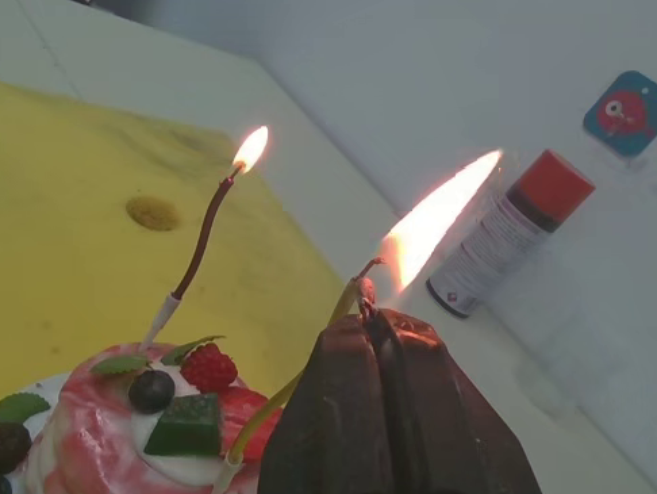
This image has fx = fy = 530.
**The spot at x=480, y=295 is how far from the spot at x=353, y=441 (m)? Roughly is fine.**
I'd say 0.52 meters.

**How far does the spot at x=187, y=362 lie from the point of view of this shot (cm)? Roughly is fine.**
Depth: 19 centimeters.

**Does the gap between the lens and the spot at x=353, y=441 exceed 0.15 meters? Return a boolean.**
False

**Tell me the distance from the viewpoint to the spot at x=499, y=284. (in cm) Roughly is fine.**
That's 56 centimeters.

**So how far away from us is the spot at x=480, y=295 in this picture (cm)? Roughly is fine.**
I'd estimate 56 centimeters.

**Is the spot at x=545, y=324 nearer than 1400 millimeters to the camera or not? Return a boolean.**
True

